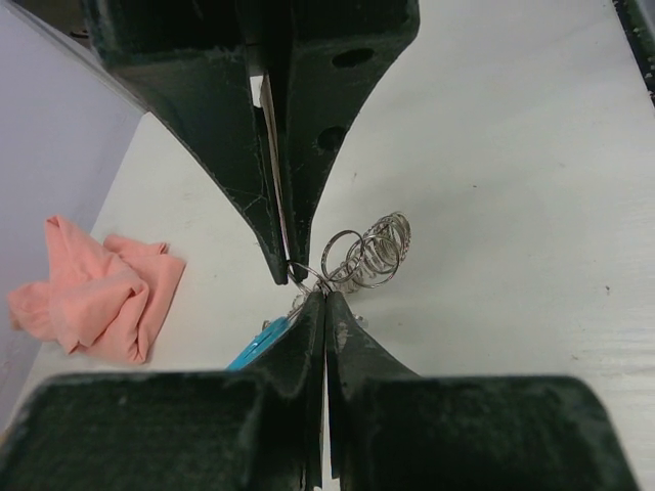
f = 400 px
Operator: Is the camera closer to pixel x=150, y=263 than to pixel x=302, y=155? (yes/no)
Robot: no
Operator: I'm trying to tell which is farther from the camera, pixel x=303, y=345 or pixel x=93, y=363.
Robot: pixel x=93, y=363
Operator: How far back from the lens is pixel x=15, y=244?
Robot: approx. 0.557 meters
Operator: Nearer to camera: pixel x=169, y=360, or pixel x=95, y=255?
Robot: pixel x=169, y=360
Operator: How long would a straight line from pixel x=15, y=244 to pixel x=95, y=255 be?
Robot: approx. 0.187 meters
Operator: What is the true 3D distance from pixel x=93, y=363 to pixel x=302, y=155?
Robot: approx. 0.457 meters
